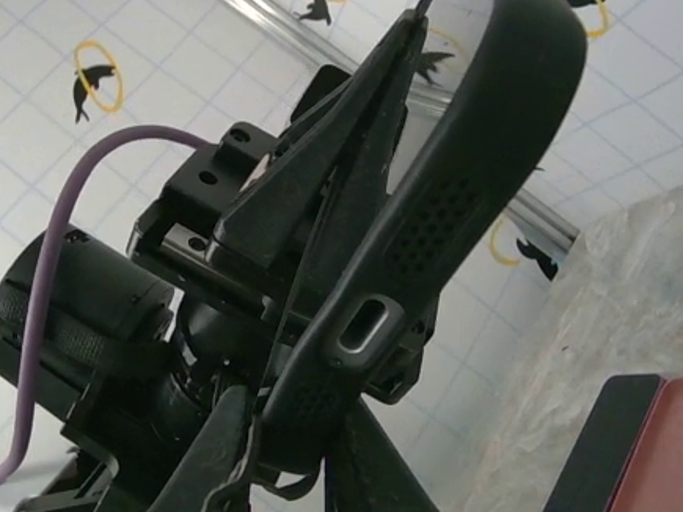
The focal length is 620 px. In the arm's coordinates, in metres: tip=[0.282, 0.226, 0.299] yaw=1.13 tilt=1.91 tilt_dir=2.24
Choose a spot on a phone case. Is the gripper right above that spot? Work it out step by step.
Phone case: pixel (485, 148)
Spot straight below the gripper: below the image
Gap right in the image ≈ 0.038 m
Gap up in the image ≈ -0.043 m (measured in the arm's xy plane; from this camera angle, the point appears above the landing spot)
Image right, in the arm's axes = (cos(yaw), sin(yaw)) = (cos(1.13), sin(1.13)) = (0.427, 0.904)
Image up, in the arm's axes = (-sin(yaw), cos(yaw)) = (-0.904, 0.427)
Move = gap right × image right + gap up × image up = 0.038 × (0.427, 0.904) + (-0.043) × (-0.904, 0.427) = (0.055, 0.016) m
Target = tip + move = (0.282, 0.226) + (0.055, 0.016) = (0.337, 0.242) m
Distance to move = √(0.055² + 0.016²) = 0.057 m
Lined up (within 0.02 m)? 0.057 ≥ 0.02, so no
